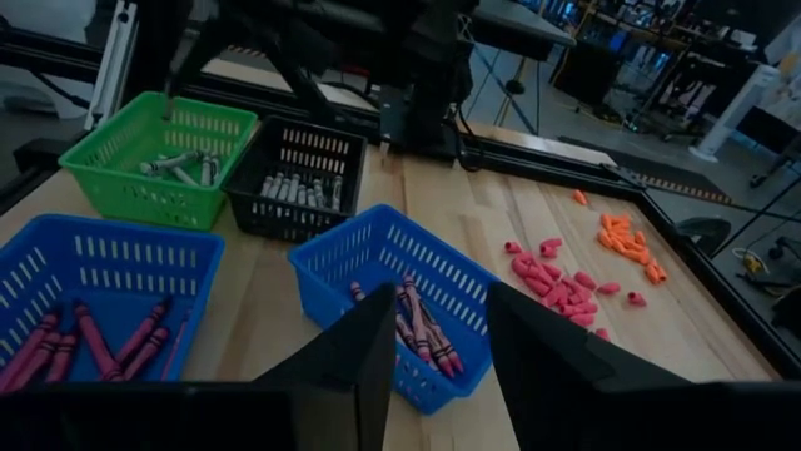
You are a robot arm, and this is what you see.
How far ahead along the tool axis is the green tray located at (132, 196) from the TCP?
The green tray located at (132, 196) is 21.3 cm ahead.

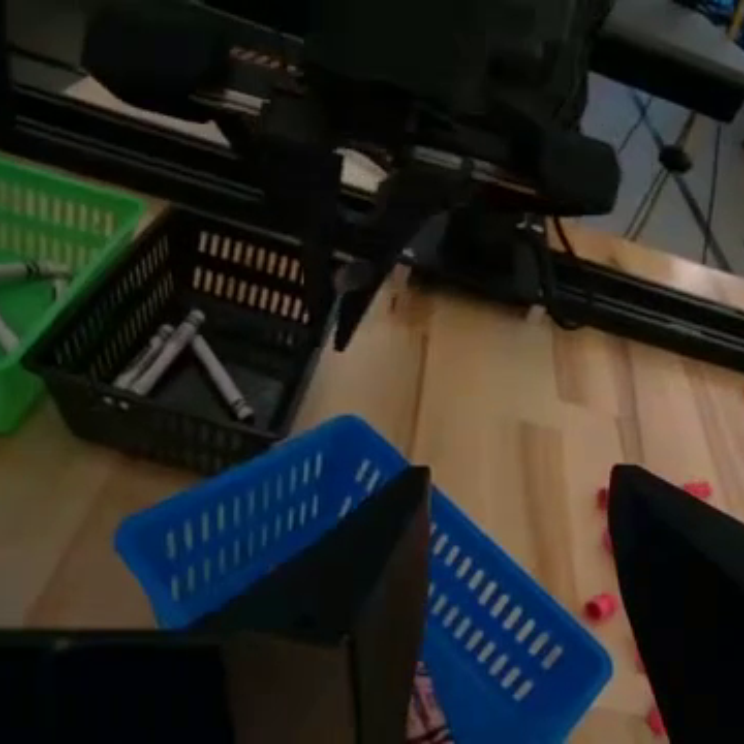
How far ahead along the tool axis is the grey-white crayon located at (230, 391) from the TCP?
The grey-white crayon located at (230, 391) is 23.4 cm ahead.

